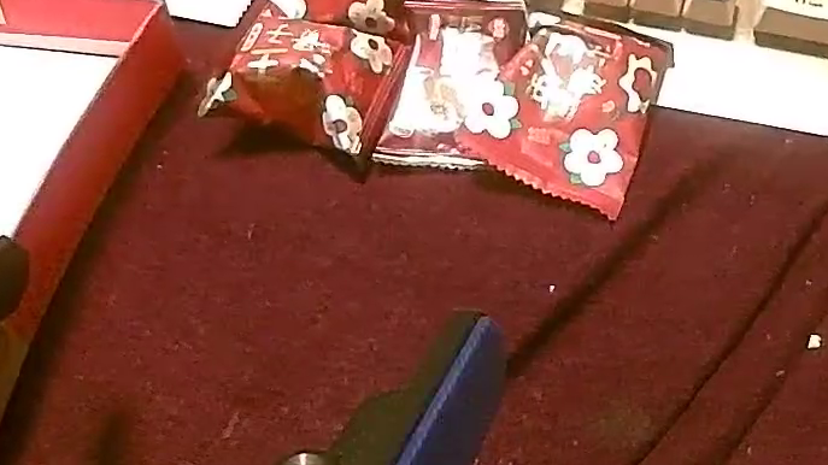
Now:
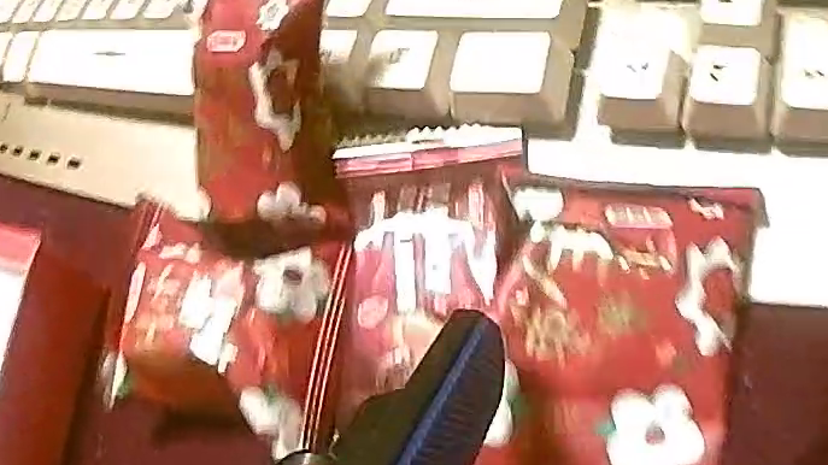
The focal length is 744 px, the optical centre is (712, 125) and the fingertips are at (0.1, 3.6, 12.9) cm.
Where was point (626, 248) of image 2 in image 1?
[594, 46]
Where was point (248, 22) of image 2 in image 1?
out of view
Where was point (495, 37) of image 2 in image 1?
out of view
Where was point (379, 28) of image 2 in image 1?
out of view
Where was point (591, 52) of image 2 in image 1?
out of view
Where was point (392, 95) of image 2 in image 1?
out of view
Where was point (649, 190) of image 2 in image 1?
[610, 25]
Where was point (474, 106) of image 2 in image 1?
out of view
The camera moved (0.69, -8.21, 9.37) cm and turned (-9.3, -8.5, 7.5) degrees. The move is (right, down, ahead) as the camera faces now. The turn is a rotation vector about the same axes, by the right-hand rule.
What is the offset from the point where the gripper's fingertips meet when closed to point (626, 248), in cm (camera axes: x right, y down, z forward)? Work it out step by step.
In image 1: (594, 46)
Lens distortion: small
Corrected for the turn = (594, 46) rotated by (9.3, 8.5, -7.5) degrees = (686, -68)
Shift in y = -68 - 248 = -316 px
Pixels from centre = -68 - 125 = -193 px
Depth = (focal length × move down - pixels from centre × move ahead) / shift = (744 × (-8.21) - (-193) × 9.37) / (-316) = (-6108.24 - (-1808.41)) / (-316) = -4299.83 / (-316) = 13.6 cm
Right of the camera = (x - centre x) × depth / focal length = (626 - 712) × 13.6 / 744 = -1.6 cm
Down from the camera = (y - centre y) × depth / focal length = (248 - 125) × 13.6 / 744 = 2.2 cm
Offset = (right, down, depth) - fingertips = (-1.6, 2.2, 13.6) - (0.1, 3.6, 12.9) = (-1.7, -1.4, 0.7) cm
Between the fingers? maybe
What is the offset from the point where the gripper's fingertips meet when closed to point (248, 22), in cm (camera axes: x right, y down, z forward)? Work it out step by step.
In image 1: out of view, so can't triangulate
Depth by eye ≈ 13.7 cm
Right of the camera ≈ -10.0 cm
Down from the camera ≈ -2.2 cm
Offset = (right, down, depth) - fingertips = (-10.0, -2.2, 13.7) - (0.1, 3.6, 12.9) = (-10.1, -5.8, 0.8) cm
Between the fingers? no
